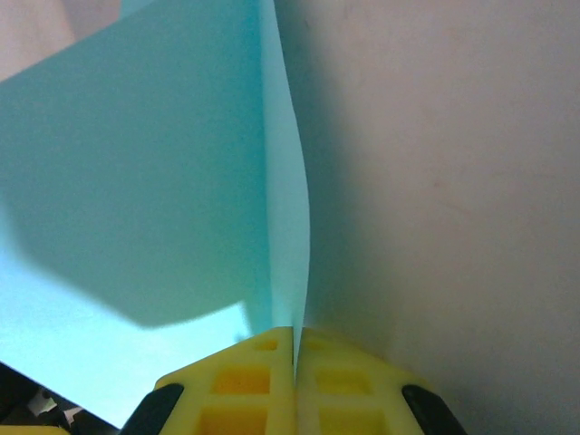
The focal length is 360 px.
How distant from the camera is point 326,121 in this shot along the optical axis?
6.7cm

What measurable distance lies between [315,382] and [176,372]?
0.088 feet

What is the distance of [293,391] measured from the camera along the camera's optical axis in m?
0.062

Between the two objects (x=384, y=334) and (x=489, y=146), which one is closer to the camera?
(x=489, y=146)

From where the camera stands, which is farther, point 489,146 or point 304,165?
point 304,165

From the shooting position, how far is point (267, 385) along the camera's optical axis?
7.0 cm

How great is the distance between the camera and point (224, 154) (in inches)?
3.50

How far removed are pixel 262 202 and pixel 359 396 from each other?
0.162 feet

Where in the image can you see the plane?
(136, 199)

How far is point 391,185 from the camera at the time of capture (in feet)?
0.199

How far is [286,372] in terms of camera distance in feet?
0.221

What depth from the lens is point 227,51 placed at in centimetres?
7.9

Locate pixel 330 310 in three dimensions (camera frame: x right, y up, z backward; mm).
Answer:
(10, -22, -85)

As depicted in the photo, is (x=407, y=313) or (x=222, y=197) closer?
(x=407, y=313)

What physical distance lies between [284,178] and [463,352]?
0.049 metres

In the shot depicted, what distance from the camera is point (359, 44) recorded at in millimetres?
56

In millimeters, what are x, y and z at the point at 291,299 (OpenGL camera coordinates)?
(1, -21, -92)

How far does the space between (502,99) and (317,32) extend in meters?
0.033
